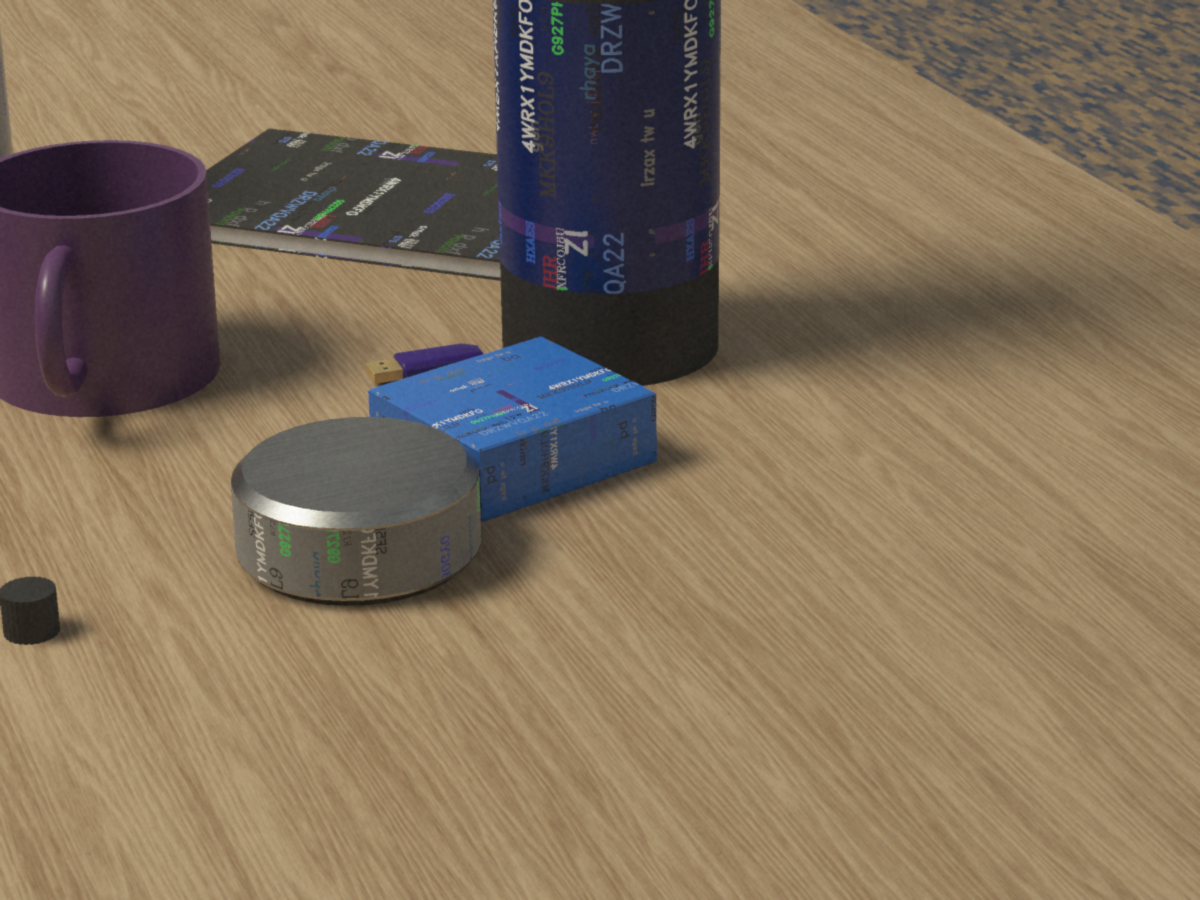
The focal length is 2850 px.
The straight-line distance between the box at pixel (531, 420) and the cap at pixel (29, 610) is 19.7 cm.
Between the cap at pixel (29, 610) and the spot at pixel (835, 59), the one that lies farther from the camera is the spot at pixel (835, 59).
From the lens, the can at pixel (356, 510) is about 94.3 cm away.
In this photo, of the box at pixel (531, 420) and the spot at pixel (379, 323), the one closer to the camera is the box at pixel (531, 420).
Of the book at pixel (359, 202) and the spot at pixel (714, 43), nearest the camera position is the spot at pixel (714, 43).
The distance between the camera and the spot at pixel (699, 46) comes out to 108.0 cm.
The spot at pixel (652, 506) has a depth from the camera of 102.4 cm.
